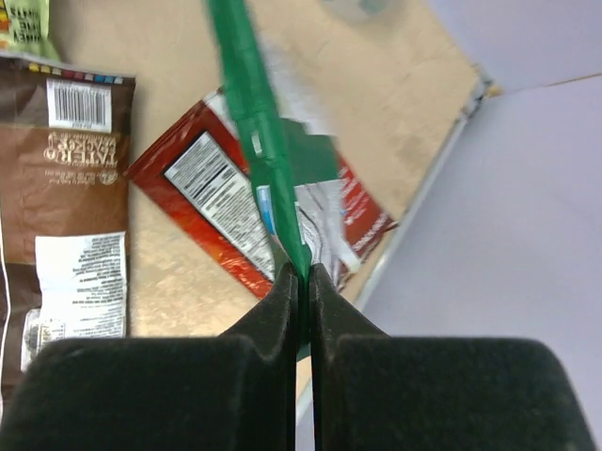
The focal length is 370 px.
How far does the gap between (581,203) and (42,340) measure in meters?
0.487

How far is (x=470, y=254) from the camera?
419 millimetres

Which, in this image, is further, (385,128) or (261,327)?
(385,128)

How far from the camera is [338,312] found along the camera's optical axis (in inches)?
3.67

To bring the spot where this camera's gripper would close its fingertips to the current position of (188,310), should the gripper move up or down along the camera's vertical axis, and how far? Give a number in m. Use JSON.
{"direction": "down", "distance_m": 0.061}

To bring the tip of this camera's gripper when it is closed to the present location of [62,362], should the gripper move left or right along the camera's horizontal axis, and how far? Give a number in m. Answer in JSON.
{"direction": "left", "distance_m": 0.021}

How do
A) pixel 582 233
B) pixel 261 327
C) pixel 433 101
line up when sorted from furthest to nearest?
pixel 433 101
pixel 582 233
pixel 261 327

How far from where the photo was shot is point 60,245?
0.901 ft

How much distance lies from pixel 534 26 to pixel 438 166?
18.4cm

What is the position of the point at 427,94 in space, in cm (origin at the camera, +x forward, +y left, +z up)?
(45.2, -14.8, 16.7)

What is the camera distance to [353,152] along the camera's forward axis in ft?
1.358

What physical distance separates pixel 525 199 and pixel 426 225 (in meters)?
0.125

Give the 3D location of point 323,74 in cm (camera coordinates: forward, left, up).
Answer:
(38.5, -1.7, 16.3)

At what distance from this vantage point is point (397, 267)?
0.494m

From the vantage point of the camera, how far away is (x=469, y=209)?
0.455 meters

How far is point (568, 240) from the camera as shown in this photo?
0.345 m

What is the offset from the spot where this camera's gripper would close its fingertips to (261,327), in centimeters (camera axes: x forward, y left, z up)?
(-6.6, 0.9, -0.6)

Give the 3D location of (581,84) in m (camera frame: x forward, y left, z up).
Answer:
(0.431, -0.324, 0.173)

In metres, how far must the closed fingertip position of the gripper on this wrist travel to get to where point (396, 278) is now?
0.357

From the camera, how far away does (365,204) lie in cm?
40.2

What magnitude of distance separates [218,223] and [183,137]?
8.3 cm

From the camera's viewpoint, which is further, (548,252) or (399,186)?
(399,186)

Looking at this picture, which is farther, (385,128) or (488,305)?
(385,128)

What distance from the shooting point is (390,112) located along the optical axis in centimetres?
43.1

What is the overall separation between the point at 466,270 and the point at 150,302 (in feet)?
1.088

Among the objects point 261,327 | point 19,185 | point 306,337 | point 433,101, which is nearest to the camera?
point 261,327

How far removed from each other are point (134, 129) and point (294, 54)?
17.1 centimetres
